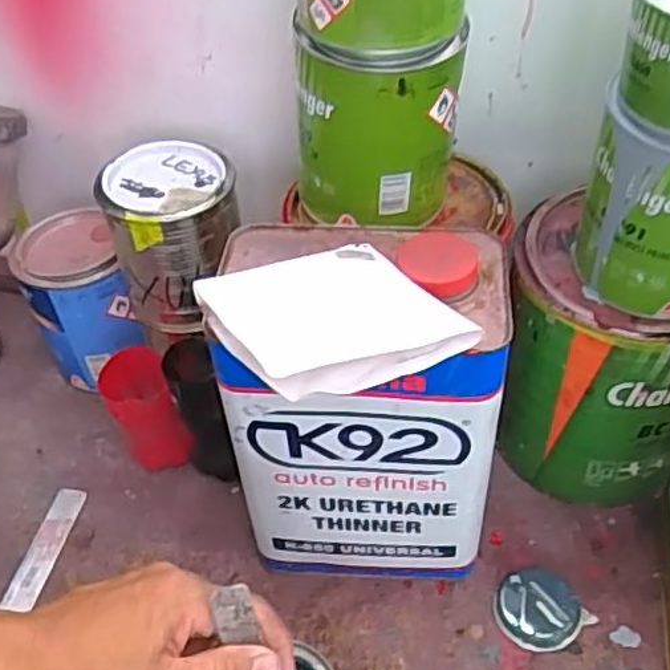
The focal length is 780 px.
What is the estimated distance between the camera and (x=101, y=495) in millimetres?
650

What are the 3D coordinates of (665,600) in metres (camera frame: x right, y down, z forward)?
(0.242, 0.194, 0.558)

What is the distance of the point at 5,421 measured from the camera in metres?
0.72

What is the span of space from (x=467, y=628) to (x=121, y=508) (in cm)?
29.2

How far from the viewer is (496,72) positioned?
0.57m

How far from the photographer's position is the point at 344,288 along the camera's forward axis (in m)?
0.43

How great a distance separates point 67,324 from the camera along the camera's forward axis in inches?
26.54

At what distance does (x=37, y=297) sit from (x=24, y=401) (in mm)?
123

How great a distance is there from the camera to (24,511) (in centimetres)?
64.6

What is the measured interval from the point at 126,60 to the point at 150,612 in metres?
0.46

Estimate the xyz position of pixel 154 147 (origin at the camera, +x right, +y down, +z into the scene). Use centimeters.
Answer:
(-13.8, -14.3, 61.3)

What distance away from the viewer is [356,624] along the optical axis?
0.56m

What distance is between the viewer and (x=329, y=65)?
0.46 metres

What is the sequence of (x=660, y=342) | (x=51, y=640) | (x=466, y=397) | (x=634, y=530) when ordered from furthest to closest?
1. (x=634, y=530)
2. (x=660, y=342)
3. (x=466, y=397)
4. (x=51, y=640)

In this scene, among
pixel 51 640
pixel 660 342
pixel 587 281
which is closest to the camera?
pixel 51 640

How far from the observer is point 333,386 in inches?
15.16

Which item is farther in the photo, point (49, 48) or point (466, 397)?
point (49, 48)

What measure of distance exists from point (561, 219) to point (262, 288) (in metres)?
0.27

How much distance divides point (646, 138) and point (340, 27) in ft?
0.60

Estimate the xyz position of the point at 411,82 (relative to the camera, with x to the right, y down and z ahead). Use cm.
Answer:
(4.5, -14.7, 46.2)

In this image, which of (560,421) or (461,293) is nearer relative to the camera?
(461,293)

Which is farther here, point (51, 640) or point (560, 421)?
point (560, 421)

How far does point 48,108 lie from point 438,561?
1.678 feet
